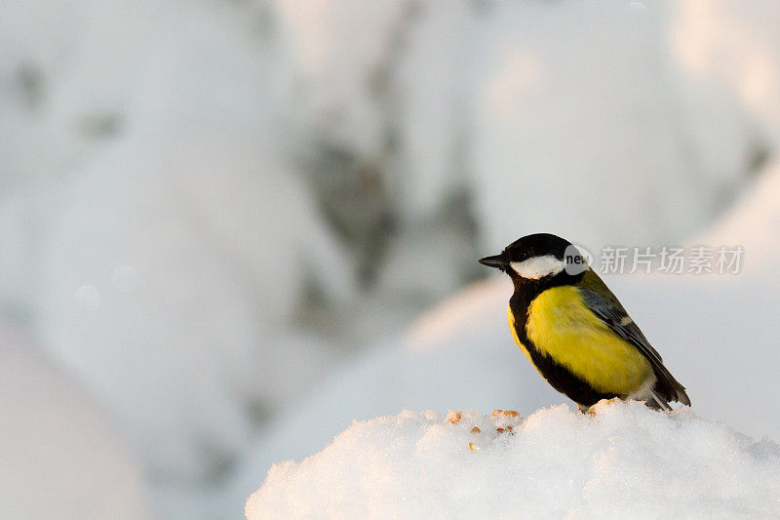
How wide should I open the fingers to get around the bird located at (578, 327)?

5.4cm

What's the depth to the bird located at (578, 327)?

57.3cm

